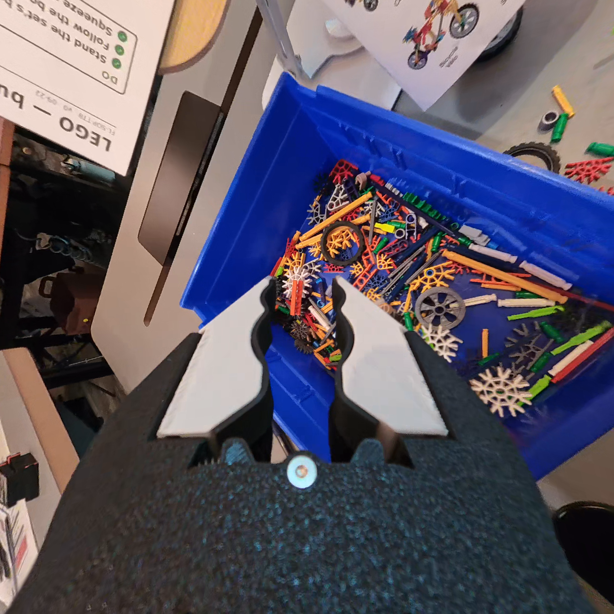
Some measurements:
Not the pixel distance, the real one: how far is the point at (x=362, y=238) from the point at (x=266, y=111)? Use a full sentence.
The distance of the point at (x=362, y=238) from the point at (x=266, y=111) is about 12.9 centimetres.
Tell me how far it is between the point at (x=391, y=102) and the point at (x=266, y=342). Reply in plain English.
Straight-line distance, the point at (x=391, y=102) to the point at (x=266, y=342): 26.7 centimetres.
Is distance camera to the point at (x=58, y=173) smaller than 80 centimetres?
no
